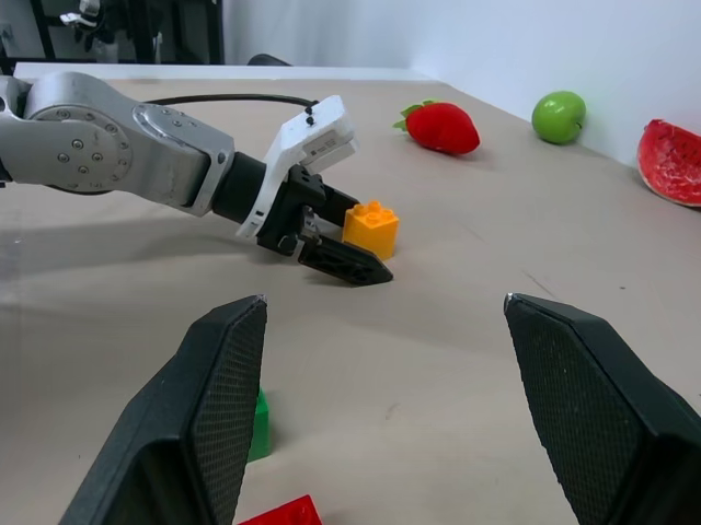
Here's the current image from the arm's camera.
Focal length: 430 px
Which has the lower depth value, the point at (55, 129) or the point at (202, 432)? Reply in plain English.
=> The point at (202, 432), I think.
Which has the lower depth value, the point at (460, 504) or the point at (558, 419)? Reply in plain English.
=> The point at (558, 419), I think.
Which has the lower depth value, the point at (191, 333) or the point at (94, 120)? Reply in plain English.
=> The point at (191, 333), I think.
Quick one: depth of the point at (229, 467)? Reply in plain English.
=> The camera is 7 centimetres from the point at (229, 467).
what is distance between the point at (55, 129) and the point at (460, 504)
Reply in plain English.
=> About 28 centimetres.
